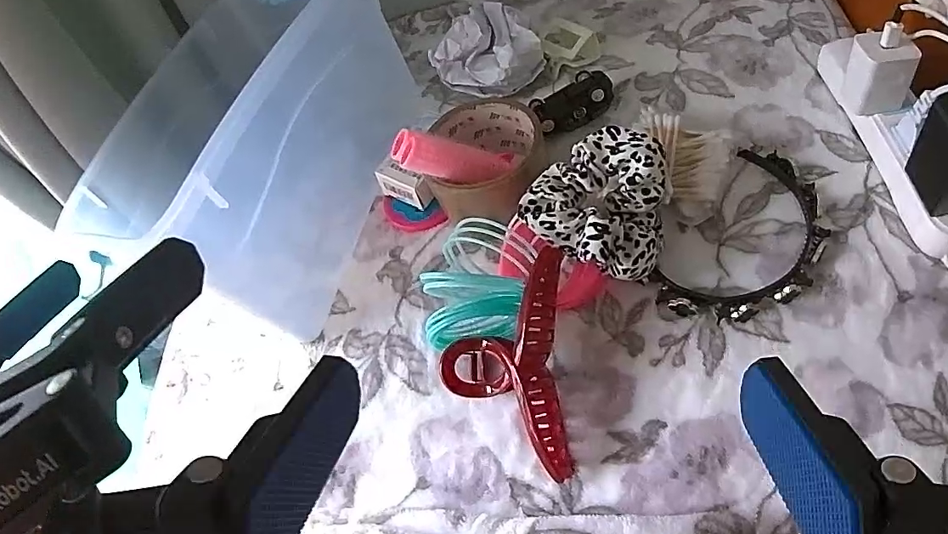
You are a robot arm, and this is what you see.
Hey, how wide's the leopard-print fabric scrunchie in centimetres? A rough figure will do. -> 7 cm
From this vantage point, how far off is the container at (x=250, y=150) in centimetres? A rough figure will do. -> 27 cm
